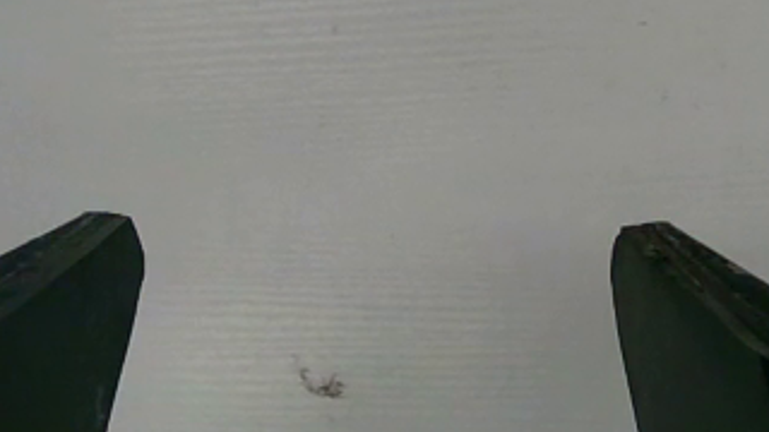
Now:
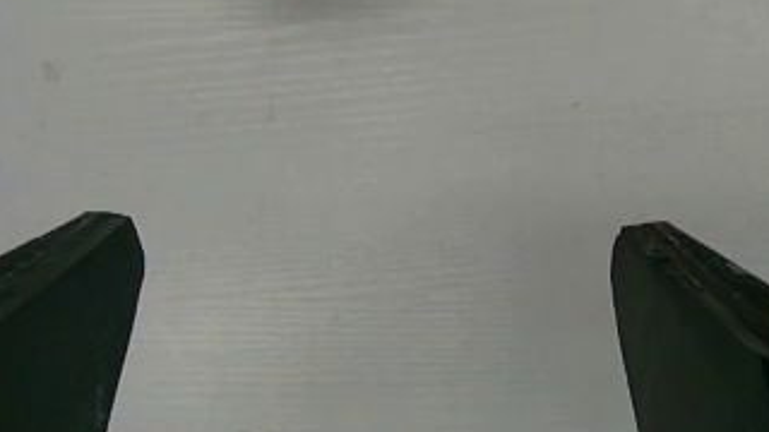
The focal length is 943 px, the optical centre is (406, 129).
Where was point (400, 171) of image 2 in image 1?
[462, 87]
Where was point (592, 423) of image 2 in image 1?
hidden
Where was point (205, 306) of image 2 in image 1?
[260, 222]
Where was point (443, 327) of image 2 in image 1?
[500, 250]
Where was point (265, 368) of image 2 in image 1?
[318, 289]
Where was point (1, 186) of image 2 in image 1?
[61, 94]
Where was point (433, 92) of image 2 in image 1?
[498, 7]
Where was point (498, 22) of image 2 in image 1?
out of view
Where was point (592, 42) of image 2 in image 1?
out of view
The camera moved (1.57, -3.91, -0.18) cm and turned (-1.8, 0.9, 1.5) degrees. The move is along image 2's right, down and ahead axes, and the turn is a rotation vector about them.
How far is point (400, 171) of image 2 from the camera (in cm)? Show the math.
Same point in image 1: (462, 87)
Lens distortion: small
Corrected for the turn = (462, 87) rotated by (1.8, -0.9, -1.5) degrees = (446, 56)
Shift in y = 56 − 171 = -115 px
Pixels from centre = 56 − 129 = -73 px
Depth = (focal length × move down − pixels from centre × move ahead) ÷ shift = (943 × (-3.91) − (-73) × (-0.18)) ÷ (-115) = (-3687.13 − 13.14) ÷ (-115) = -3700.27 ÷ (-115) = 32.2 cm
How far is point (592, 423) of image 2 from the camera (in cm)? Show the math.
Same point in image 1: hidden, so can't triangulate
Depth by eye ≈ 33.9 cm
